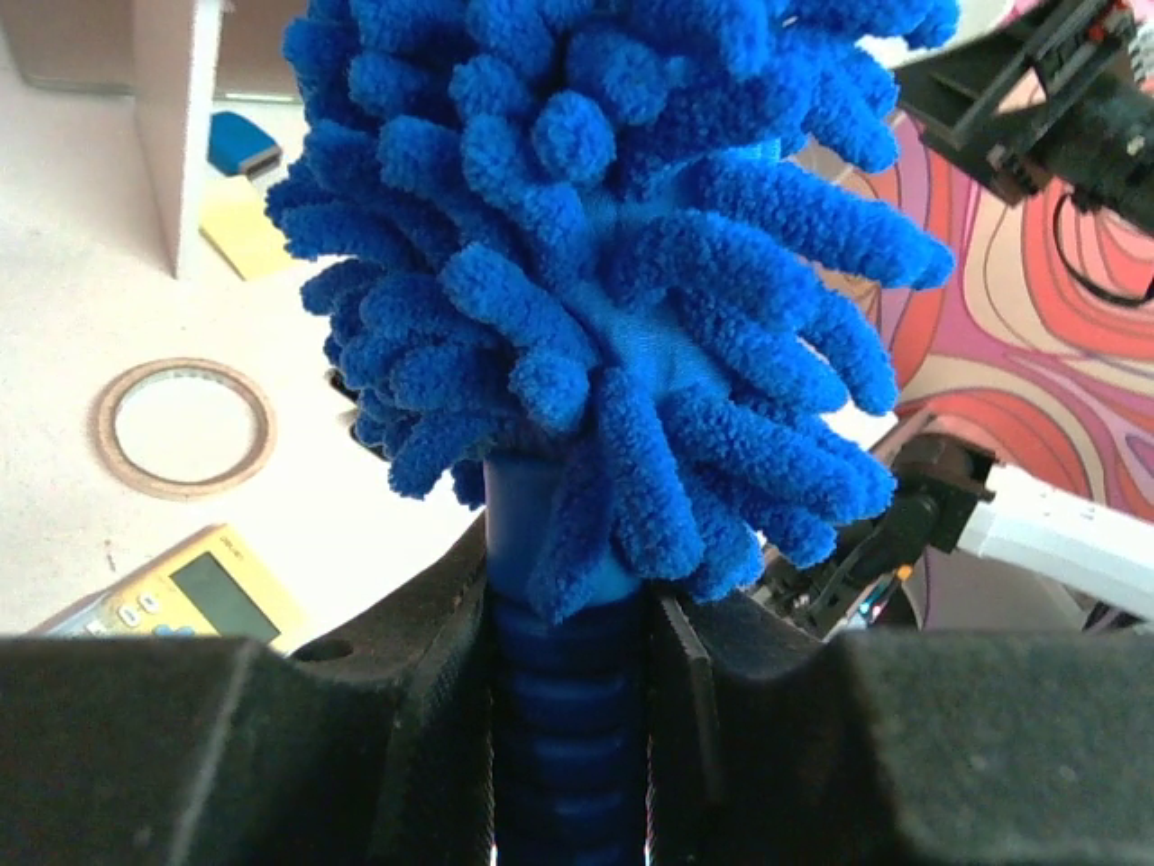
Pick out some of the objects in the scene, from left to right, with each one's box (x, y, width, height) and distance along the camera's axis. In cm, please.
yellow multimeter: [50, 525, 255, 128]; 36.8 cm
yellow sticky note pad: [200, 175, 96, 105]; 49.4 cm
blue plastic object: [209, 112, 72, 65]; 51.5 cm
blue plastic object: [485, 456, 162, 410]; 9.5 cm

